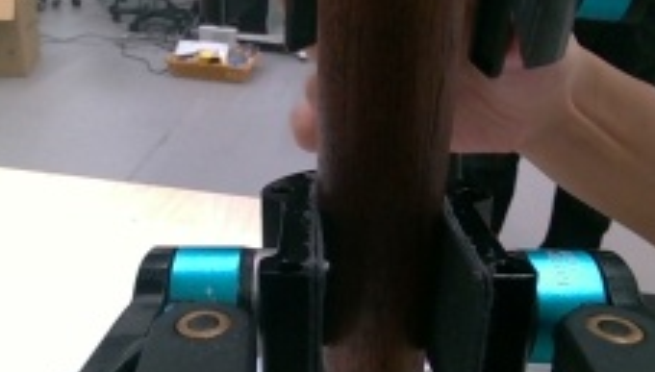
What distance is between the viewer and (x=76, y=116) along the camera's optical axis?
2375 millimetres

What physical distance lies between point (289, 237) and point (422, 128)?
22 millimetres

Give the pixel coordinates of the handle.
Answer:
(396, 139)

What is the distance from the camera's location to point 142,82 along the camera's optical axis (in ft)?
9.181

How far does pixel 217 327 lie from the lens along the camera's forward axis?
67mm

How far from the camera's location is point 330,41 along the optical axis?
0.255ft

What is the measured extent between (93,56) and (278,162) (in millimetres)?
1417

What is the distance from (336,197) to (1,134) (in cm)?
239.2

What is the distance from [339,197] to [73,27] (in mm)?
3770

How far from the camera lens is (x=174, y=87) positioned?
109.92 inches

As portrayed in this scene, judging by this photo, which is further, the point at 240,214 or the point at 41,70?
the point at 41,70

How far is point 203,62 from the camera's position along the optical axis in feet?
9.422

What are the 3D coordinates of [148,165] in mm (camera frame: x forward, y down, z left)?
(2062, -67, 594)

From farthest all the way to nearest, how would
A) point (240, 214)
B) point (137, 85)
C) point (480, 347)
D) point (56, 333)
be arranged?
point (137, 85) → point (240, 214) → point (56, 333) → point (480, 347)

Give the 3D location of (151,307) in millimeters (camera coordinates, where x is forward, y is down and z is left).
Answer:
(74, 14, 21)

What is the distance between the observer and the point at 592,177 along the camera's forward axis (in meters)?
0.301

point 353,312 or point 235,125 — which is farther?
point 235,125

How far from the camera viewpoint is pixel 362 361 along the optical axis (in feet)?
0.296
